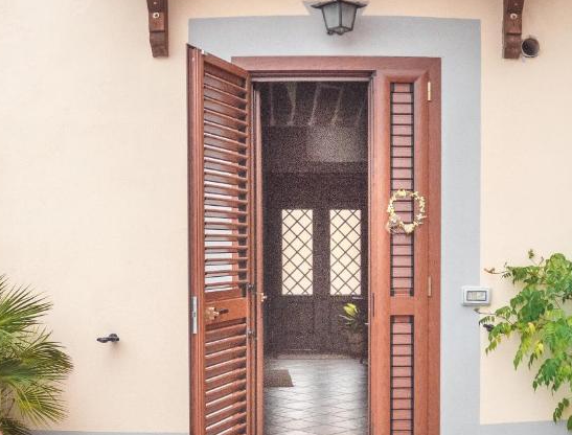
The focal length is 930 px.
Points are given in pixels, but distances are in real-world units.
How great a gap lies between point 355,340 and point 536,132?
7297 mm

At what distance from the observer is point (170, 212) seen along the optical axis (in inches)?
196

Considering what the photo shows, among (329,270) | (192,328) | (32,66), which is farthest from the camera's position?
(329,270)

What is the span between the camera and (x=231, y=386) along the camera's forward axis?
4.82m

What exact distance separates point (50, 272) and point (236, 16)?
1.70m

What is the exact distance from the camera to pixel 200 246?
428cm

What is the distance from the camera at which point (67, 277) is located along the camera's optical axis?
5036 millimetres

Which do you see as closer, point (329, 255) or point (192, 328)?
point (192, 328)

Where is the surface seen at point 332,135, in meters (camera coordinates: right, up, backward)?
(0.57, 1.02, -11.58)

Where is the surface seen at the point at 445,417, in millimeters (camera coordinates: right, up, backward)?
(853, -1068, -4880)

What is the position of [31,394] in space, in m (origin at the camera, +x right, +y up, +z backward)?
(-1.26, -0.88, -4.61)

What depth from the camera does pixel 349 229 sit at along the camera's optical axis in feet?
41.7

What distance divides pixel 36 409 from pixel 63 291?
706 mm

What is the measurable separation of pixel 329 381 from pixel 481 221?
17.2 feet

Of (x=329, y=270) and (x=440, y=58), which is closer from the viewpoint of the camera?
(x=440, y=58)

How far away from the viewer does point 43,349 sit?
16.0 ft

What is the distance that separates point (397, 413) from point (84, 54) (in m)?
2.56

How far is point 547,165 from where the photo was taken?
4.97 m

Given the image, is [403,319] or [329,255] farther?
[329,255]

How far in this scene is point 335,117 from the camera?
36.6 feet

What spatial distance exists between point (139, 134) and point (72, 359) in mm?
1265

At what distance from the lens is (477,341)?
490cm

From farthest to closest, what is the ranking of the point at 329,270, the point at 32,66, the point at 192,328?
1. the point at 329,270
2. the point at 32,66
3. the point at 192,328
